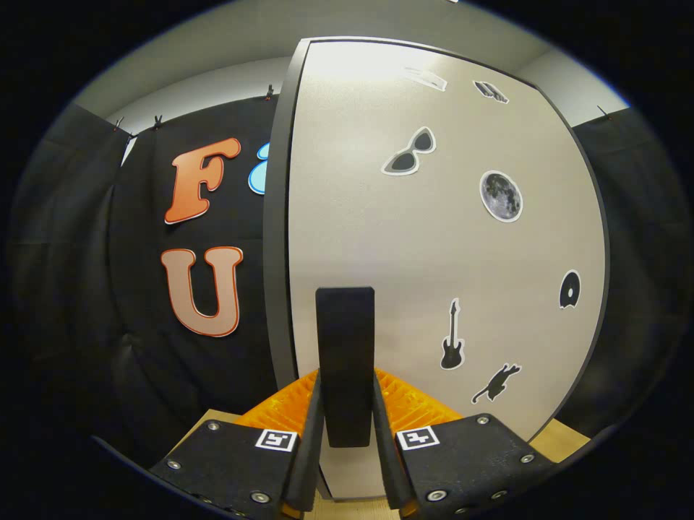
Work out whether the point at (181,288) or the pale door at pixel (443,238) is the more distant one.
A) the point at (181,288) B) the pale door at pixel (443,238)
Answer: A
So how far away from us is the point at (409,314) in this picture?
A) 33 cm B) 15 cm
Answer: B
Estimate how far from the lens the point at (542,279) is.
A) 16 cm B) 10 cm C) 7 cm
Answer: A
